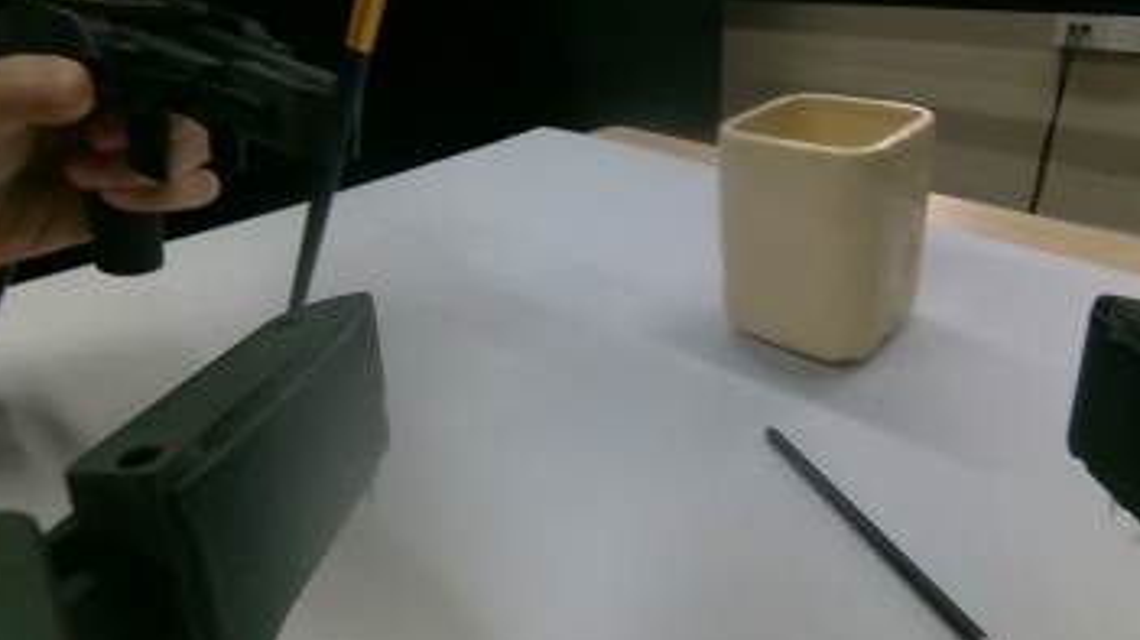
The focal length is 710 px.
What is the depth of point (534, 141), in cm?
70.8
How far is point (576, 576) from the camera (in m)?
0.242
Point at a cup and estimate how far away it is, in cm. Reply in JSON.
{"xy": [823, 222], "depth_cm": 30.1}
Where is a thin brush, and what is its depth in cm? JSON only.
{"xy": [875, 537], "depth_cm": 24.4}
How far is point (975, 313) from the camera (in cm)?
37.3
